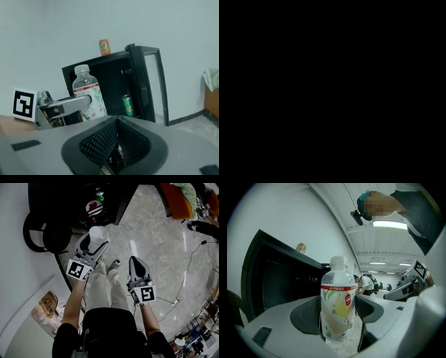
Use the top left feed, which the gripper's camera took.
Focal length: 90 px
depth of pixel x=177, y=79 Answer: 81.9 centimeters
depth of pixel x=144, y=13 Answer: 69.6 centimeters
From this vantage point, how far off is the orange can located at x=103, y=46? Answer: 48.9 centimeters
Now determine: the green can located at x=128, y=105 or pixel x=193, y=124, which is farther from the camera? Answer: pixel x=193, y=124
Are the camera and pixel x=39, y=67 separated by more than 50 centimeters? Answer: yes
